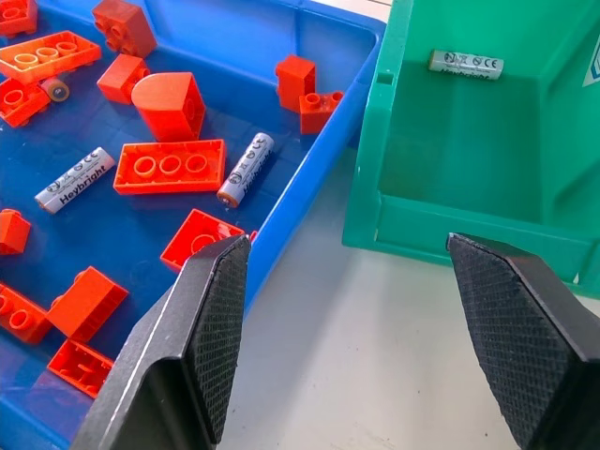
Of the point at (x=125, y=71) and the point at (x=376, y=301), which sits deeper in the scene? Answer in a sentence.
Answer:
Between the point at (x=125, y=71) and the point at (x=376, y=301), the greater distance from the camera belongs to the point at (x=125, y=71).
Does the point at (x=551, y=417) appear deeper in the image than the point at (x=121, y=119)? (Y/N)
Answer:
N
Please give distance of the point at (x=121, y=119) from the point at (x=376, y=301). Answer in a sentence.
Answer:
The 3D distance between the point at (x=121, y=119) and the point at (x=376, y=301) comes to 0.203 m.
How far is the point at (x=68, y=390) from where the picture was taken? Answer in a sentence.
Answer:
The camera is separated from the point at (x=68, y=390) by 0.156 m.
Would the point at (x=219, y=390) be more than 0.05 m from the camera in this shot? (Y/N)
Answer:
Y
